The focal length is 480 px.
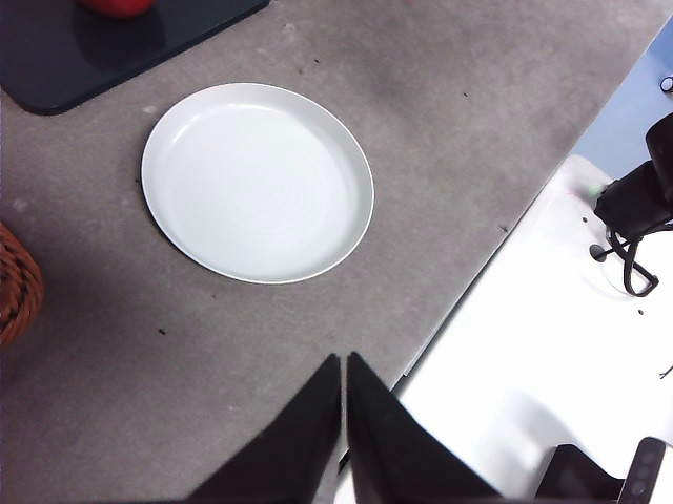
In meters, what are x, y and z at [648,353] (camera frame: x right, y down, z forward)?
(0.290, 0.097, 0.458)

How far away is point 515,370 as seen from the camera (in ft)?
1.346

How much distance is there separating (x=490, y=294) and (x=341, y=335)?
149 millimetres

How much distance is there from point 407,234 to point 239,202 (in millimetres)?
151

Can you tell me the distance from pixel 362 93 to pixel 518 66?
21.9 centimetres

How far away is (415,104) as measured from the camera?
0.499m

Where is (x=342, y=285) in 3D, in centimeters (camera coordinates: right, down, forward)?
(-0.2, 2.7, 39.4)

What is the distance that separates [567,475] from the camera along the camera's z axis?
0.386m

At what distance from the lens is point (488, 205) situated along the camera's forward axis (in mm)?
473

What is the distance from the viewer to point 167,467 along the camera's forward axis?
0.308m

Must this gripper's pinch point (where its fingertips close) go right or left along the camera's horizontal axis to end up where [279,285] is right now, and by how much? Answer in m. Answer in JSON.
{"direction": "left", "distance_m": 0.053}

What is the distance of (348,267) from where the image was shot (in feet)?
1.316

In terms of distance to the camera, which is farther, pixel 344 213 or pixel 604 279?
pixel 604 279

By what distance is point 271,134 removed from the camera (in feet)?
1.397

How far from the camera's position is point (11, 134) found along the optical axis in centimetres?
36.0

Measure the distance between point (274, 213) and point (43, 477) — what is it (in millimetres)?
235

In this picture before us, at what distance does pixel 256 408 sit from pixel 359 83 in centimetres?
32.9

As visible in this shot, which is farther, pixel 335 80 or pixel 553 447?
pixel 335 80

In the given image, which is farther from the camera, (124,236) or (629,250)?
(629,250)

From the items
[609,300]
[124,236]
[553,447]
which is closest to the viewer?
[124,236]

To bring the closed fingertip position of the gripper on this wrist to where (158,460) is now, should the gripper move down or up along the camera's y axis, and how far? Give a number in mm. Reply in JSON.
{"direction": "down", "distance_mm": 104}

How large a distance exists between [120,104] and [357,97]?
0.217 metres

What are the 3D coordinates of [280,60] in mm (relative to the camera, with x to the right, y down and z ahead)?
(-63, -188, 467)

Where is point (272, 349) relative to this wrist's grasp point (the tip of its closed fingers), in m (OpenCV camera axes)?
(-0.054, 0.043, 0.233)

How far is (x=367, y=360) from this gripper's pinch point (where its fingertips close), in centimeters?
25.8

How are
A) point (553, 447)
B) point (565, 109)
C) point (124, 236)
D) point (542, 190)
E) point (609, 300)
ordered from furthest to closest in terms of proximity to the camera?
1. point (565, 109)
2. point (542, 190)
3. point (609, 300)
4. point (553, 447)
5. point (124, 236)

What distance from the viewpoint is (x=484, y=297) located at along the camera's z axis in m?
0.430
